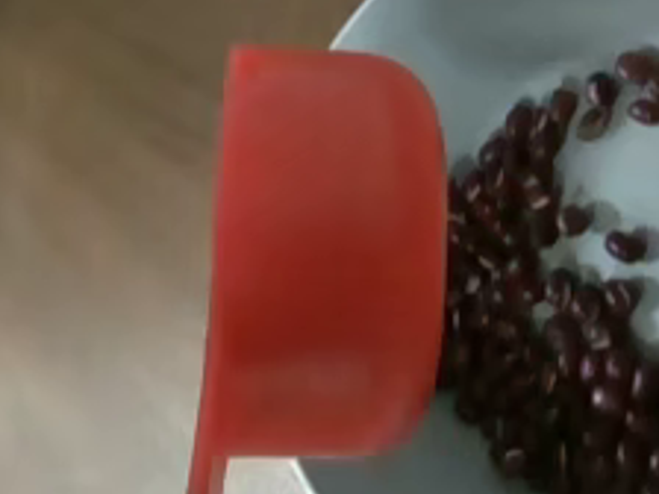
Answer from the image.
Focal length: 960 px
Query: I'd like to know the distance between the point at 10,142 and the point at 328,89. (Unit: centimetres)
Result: Somewhere around 53.6 centimetres.
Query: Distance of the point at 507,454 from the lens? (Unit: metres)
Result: Estimated at 0.201 metres.
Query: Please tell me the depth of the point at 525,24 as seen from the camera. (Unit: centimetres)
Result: Estimated at 19.9 centimetres.
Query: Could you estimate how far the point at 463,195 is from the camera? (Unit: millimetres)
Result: It's about 225 millimetres away.
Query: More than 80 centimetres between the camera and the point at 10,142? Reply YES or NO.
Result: NO
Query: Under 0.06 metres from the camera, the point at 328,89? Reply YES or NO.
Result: NO
